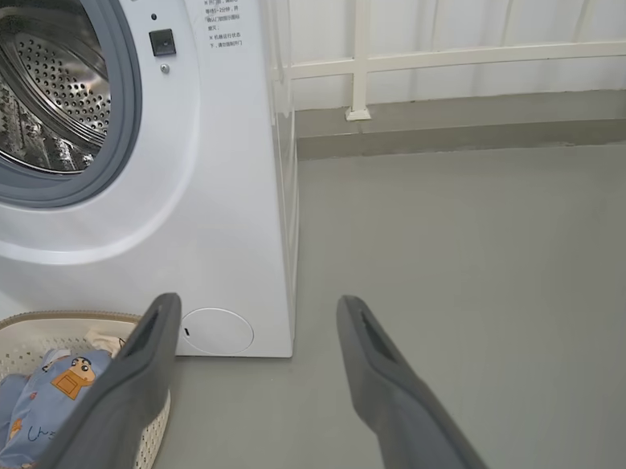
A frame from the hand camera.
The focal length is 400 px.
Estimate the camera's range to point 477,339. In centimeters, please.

63.9

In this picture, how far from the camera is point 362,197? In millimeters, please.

984

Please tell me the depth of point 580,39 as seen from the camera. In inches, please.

44.2

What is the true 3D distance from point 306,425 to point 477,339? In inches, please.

11.4

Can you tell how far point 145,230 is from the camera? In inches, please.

18.1

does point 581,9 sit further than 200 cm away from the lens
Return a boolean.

False

